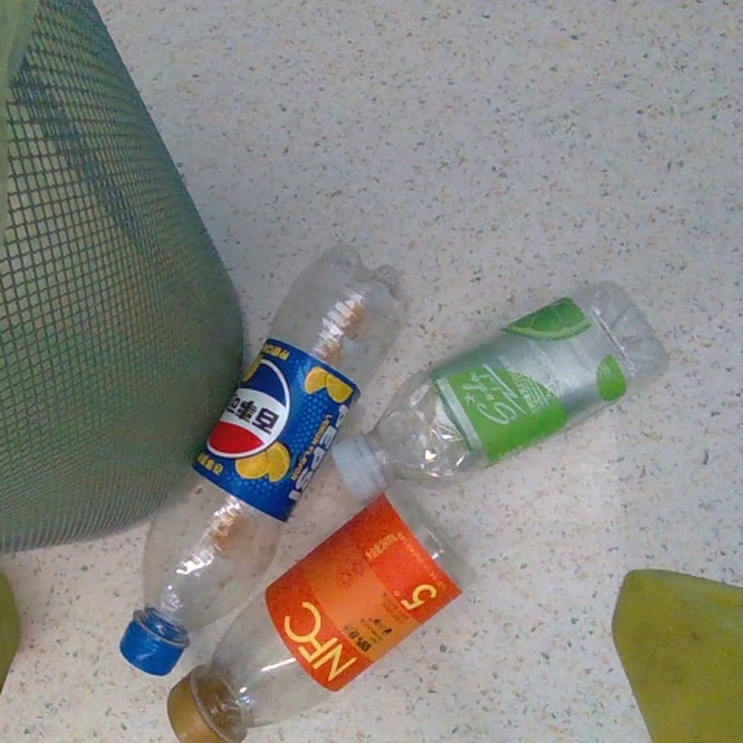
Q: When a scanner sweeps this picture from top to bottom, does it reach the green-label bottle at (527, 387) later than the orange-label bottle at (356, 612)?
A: no
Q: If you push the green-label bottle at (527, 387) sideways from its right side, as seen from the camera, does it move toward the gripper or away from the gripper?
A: toward the gripper
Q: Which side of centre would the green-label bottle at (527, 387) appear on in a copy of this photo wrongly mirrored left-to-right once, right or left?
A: left
